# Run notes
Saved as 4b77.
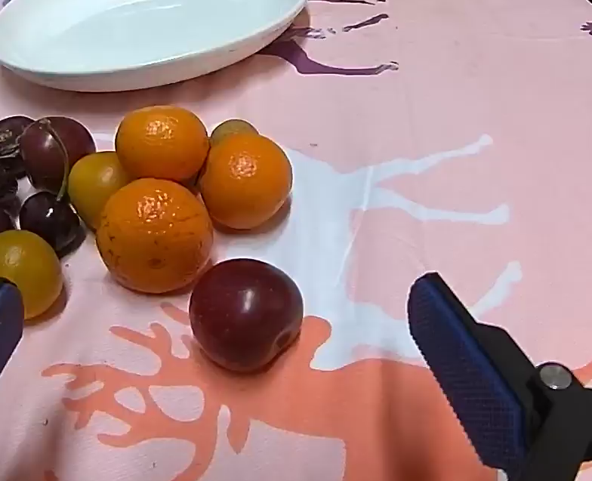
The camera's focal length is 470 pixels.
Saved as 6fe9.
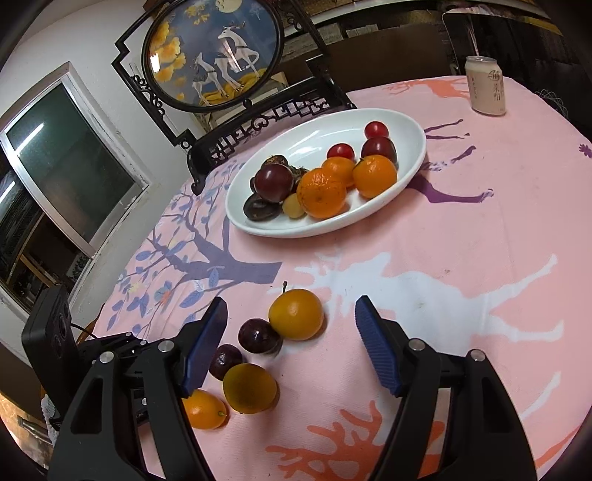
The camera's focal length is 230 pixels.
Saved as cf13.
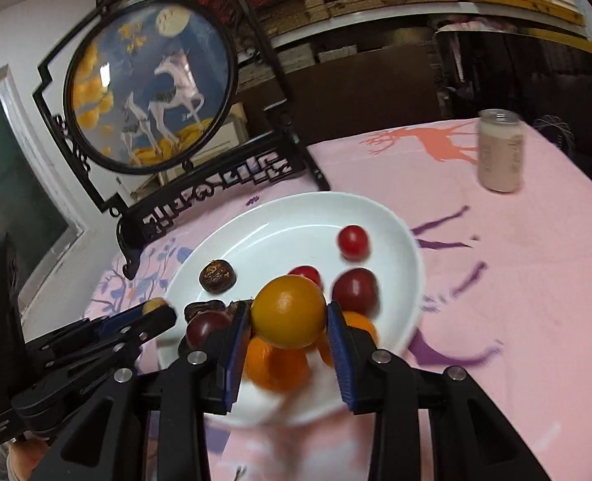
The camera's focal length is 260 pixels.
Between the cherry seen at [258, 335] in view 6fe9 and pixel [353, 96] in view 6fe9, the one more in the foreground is the cherry seen at [258, 335] in view 6fe9.
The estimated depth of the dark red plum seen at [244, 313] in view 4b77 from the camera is 14.4cm.
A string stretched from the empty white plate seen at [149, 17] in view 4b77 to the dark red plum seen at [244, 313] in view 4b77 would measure 29.6cm.
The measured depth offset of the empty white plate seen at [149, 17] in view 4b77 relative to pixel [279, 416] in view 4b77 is 18.1cm.
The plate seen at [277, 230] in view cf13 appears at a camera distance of 30.8cm.
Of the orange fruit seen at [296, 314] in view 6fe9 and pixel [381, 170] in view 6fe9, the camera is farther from pixel [381, 170] in view 6fe9.
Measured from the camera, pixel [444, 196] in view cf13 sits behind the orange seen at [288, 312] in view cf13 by 15.3cm.
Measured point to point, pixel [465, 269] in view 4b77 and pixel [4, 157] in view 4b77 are 23.4cm apart.
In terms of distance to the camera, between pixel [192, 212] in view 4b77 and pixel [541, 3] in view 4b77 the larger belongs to pixel [541, 3] in view 4b77.
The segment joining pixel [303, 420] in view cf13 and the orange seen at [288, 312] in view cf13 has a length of 7.3cm.
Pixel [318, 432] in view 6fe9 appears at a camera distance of 10.3cm.
